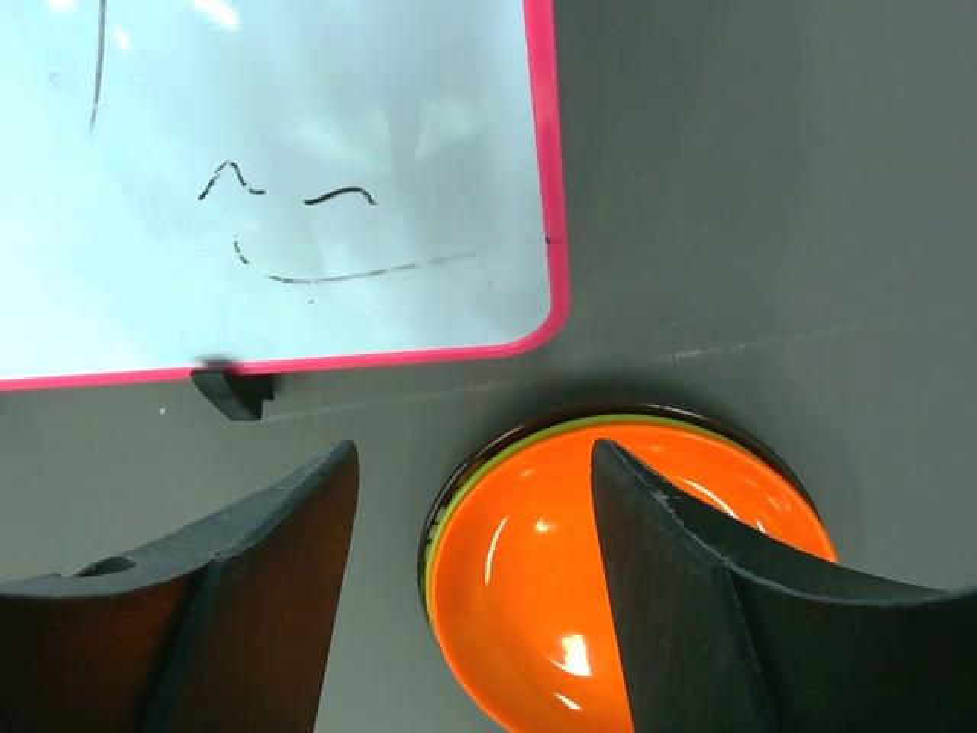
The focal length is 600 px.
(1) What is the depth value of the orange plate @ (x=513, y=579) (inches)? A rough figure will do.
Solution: 10
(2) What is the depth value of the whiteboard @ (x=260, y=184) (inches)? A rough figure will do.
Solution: 6
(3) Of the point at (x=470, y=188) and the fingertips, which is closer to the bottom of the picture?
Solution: The fingertips.
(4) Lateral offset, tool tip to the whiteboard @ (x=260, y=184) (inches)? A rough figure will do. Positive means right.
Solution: -2
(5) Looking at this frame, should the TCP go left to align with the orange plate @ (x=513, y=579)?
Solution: No.
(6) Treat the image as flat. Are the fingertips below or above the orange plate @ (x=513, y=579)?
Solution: Above.
